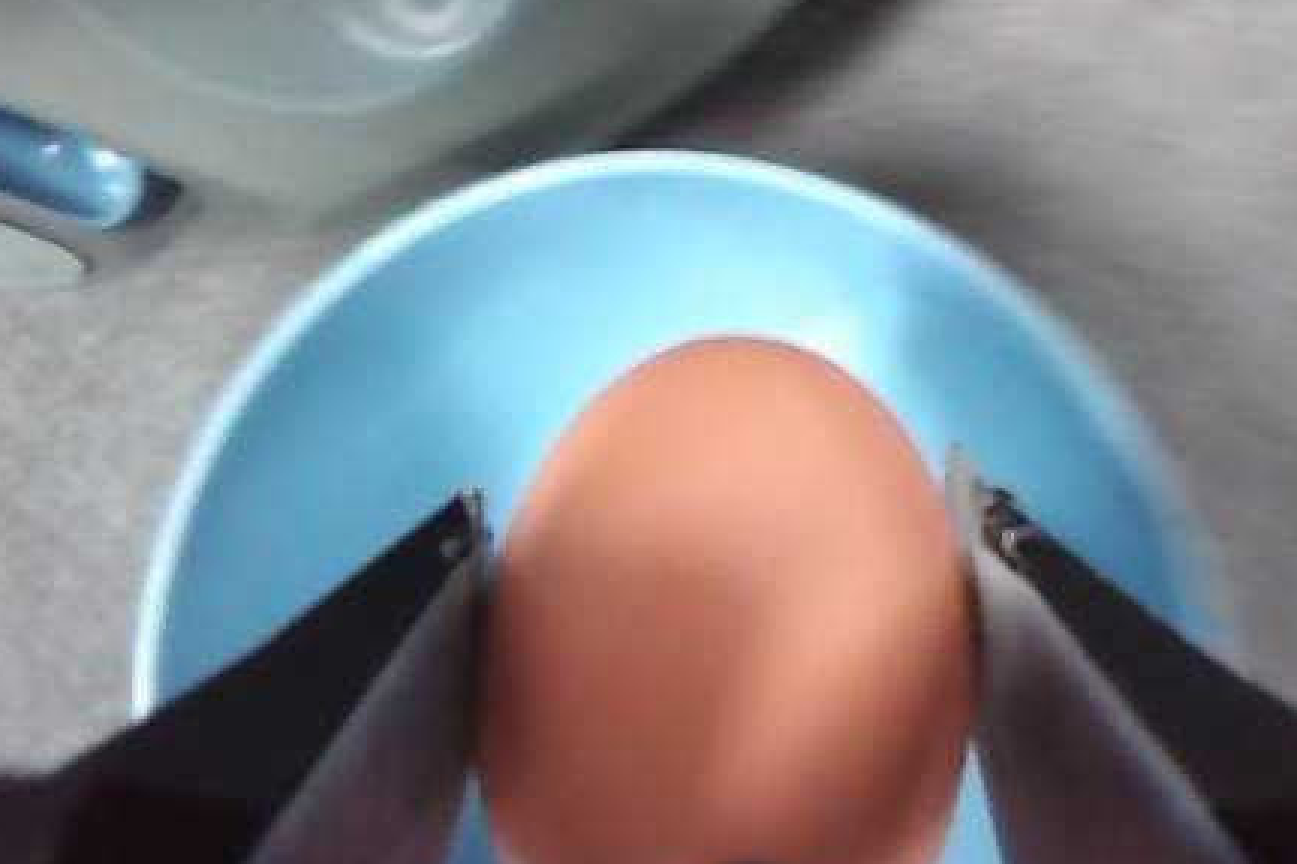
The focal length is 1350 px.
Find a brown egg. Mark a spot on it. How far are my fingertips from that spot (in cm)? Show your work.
Where the fingertips would meet: pixel (726, 525), depth ≈ 13.4 cm
Brown egg: pixel (726, 657), depth ≈ 10.0 cm
Ahead = object depth − fingertip depth = 10.0 − 13.4 = -3.4 cm
Right of the fingertips ≈ 0.0 cm
Down from the fingertips ≈ 0.3 cm
Distance = √(ahead² + right² + down²) = √((-3.4)² + 0.0² + 0.3²) = 3.4 cm
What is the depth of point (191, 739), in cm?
8.4
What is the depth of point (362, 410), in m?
0.19
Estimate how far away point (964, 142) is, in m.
0.21
